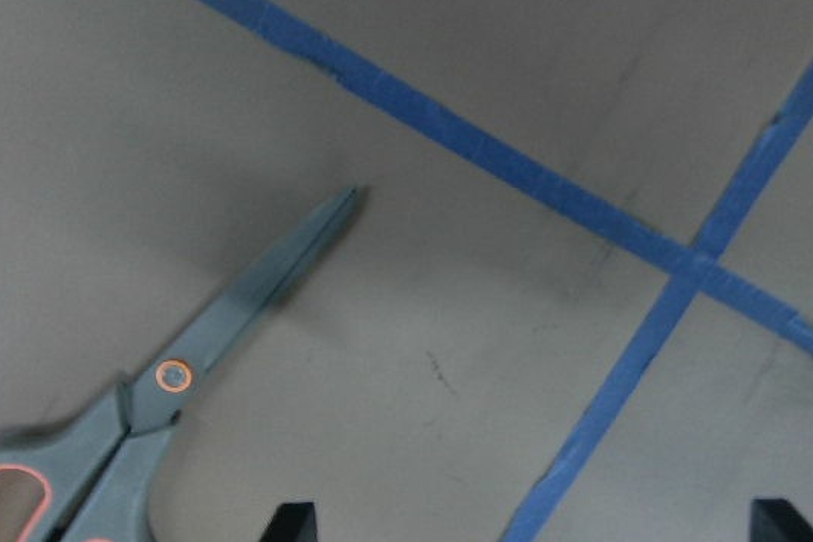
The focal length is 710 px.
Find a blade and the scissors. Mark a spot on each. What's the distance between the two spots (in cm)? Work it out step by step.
Blade: pixel (191, 353), depth ≈ 22.3 cm
Scissors: pixel (90, 471), depth ≈ 22.5 cm
Difference in the image plane ≈ 5.0 cm
Depth difference = 22.5 - 22.3 = 0.2 cm
Distance = sqrt(difference in the image plane^2 + depth difference^2) = sqrt(5.0^2 + 0.2^2) = 5.0 cm
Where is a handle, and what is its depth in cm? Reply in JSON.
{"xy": [110, 521], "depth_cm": 22.8}
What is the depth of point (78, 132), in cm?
20.8
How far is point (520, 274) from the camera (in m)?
0.22
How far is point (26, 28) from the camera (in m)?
0.20
